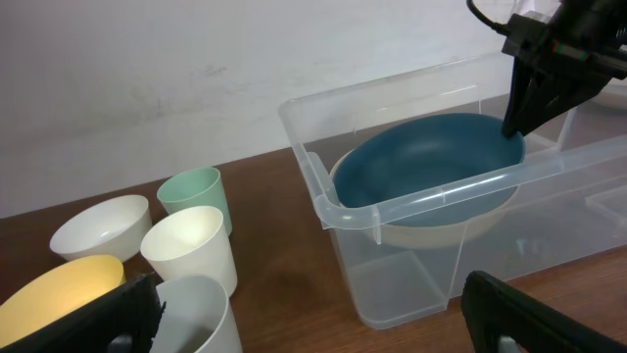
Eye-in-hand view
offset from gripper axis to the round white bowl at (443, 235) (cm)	right: 9, down: 6
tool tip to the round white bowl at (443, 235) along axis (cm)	11
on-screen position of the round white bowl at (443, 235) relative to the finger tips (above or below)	above
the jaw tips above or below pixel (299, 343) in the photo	above
